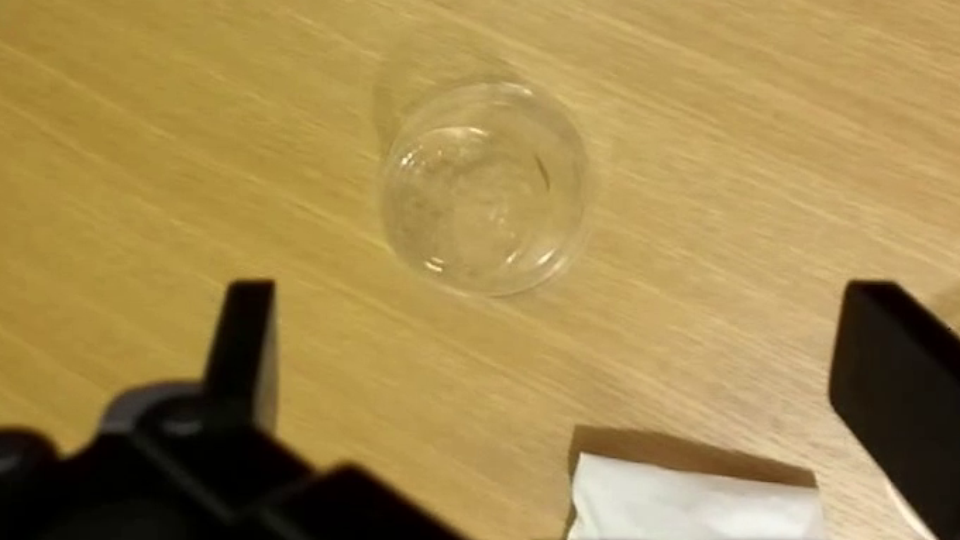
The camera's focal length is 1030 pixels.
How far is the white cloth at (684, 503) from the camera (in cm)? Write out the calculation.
Real size ≈ 9.4 cm
Opposite edges: (573, 498), (822, 511)
Size in pixels = √((822 − 573)² + (511 − 498)²) = 249 px
Distance from the camera = focal length × real size / size in pixels = 1030 × 9.4 / 249 = 38.9 cm
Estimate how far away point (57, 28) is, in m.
0.50
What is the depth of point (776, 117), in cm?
40.5
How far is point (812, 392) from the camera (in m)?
0.41
